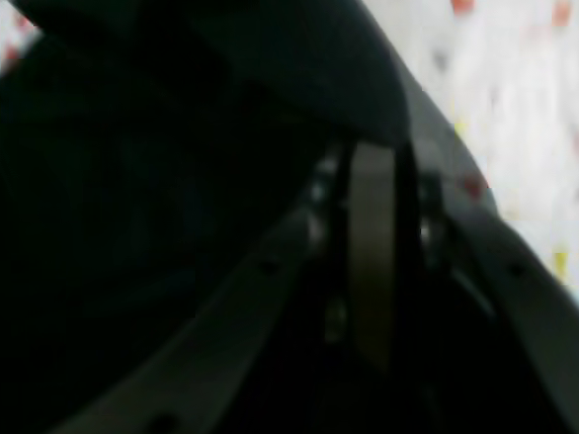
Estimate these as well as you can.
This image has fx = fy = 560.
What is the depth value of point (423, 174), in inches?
4.2 in
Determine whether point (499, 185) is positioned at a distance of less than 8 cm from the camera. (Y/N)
N
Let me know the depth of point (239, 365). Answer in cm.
6.8 cm
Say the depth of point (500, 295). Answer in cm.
7.4 cm
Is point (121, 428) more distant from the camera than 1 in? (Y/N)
Y
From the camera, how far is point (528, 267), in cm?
8.0 cm
